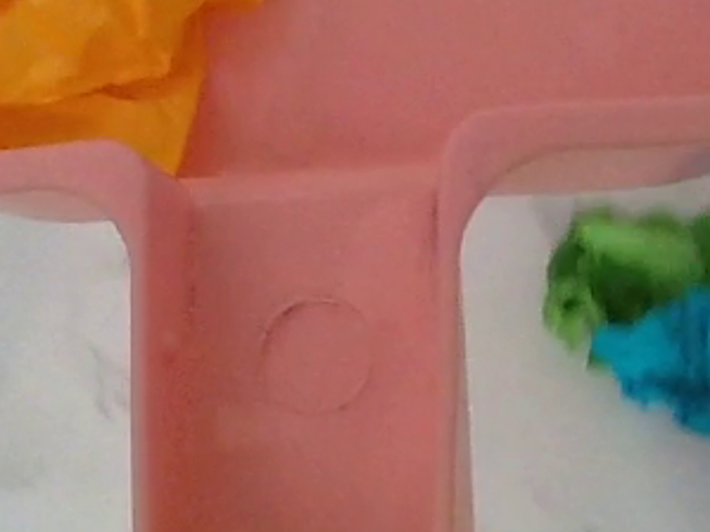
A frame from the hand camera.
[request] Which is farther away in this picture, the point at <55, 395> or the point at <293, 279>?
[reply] The point at <55, 395> is farther.
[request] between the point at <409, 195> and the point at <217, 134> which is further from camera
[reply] It would be the point at <217, 134>.
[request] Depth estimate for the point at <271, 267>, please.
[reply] It's 7.9 cm away.
